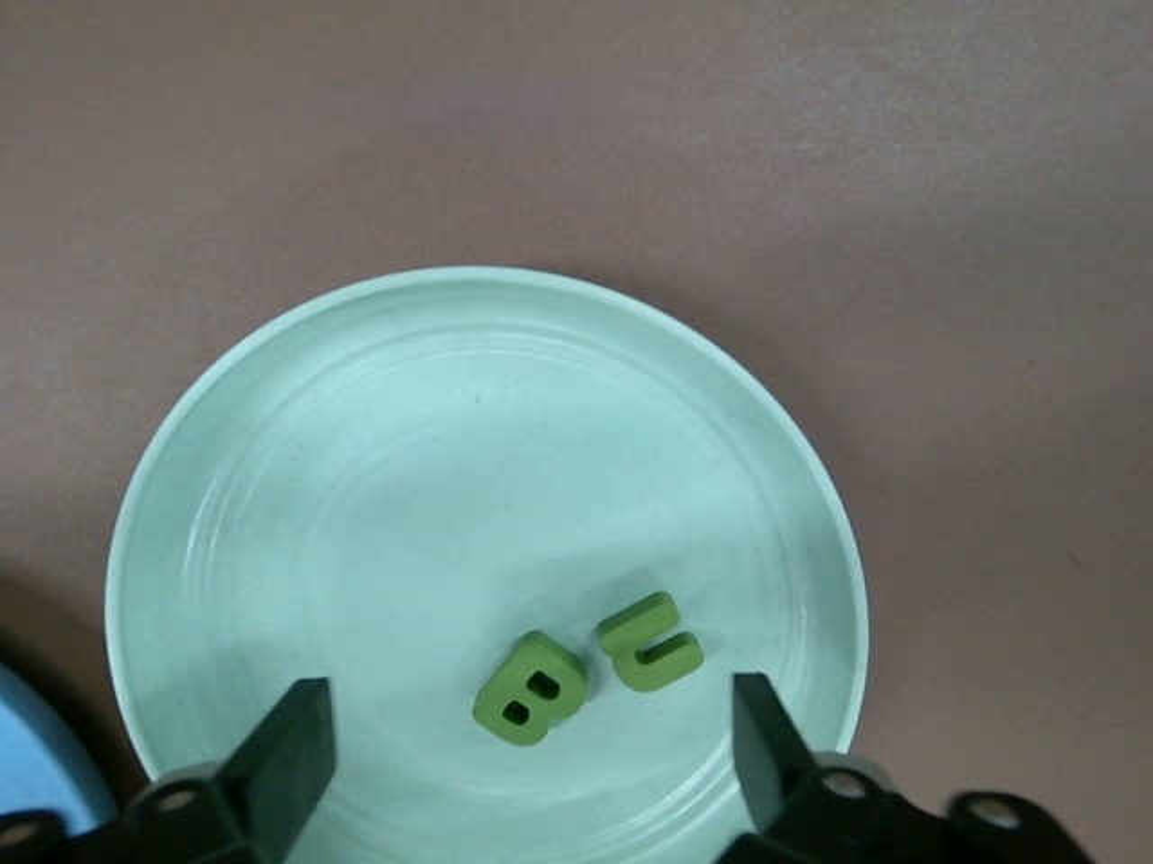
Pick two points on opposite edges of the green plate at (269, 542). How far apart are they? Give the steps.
Actual size ≈ 19.3 cm
Edges: (108, 566), (860, 566)
Size in the image = 860 - 108 = 752 px
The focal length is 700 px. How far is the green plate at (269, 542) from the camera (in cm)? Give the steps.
Distance = focal length · actual size / size in the image = 700 · 19.3 / 752 = 18.0 cm
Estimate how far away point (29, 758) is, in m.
0.200
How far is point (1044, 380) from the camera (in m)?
0.193
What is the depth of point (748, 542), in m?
0.192
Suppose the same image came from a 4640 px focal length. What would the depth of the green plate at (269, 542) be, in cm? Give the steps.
Distance = focal length · actual size / size in the image = 4640 · 19.3 / 752 = 119.1 cm
